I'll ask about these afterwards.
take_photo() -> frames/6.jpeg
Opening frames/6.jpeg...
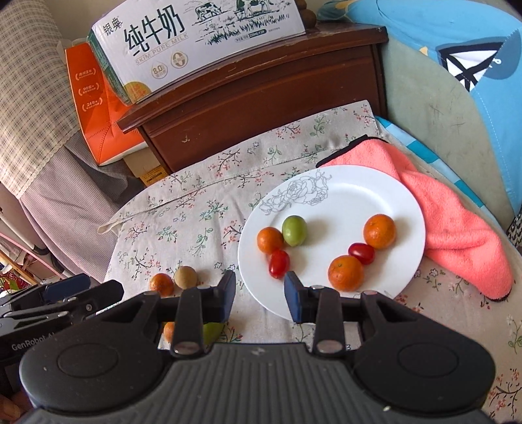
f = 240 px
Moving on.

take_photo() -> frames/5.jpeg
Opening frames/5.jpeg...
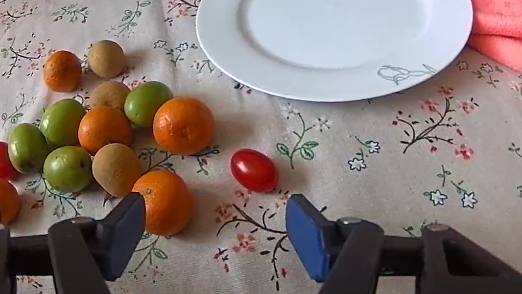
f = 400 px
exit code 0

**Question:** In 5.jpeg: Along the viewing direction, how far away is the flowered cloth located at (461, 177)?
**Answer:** Approximately 18.3 centimetres.

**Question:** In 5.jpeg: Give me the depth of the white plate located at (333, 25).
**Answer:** Around 26.6 centimetres.

